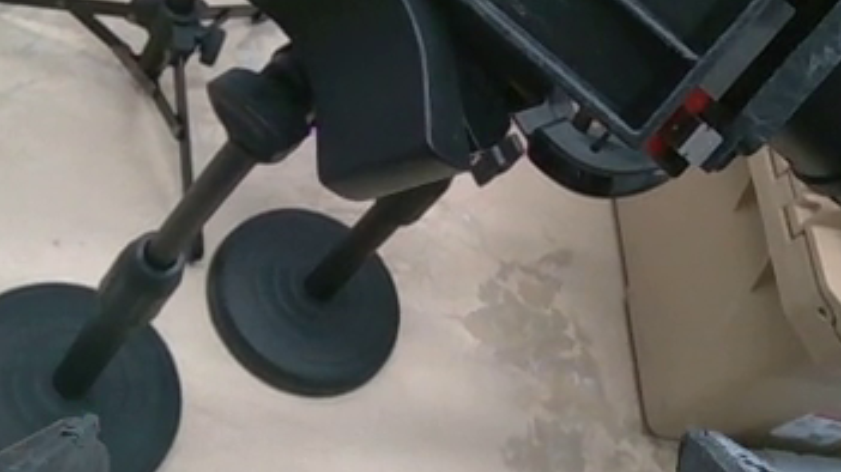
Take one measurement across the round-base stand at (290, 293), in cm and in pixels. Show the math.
Real size: about 10.8 cm
Edge pixels: (229, 236), (376, 373)
Size in pixels = sqrt((376 - 229)^2 + (373 - 236)^2) = 201 px
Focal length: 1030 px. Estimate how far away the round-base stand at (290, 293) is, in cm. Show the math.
Distance from the camera = focal length * real size / size in pixels = 1030 * 10.8 / 201 = 55.3 cm
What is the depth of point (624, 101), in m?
0.24
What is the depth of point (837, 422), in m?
0.63
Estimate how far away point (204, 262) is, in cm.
55.0
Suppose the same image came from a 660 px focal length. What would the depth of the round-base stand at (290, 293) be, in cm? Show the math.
Distance from the camera = focal length * real size / size in pixels = 660 * 10.8 / 201 = 35.5 cm
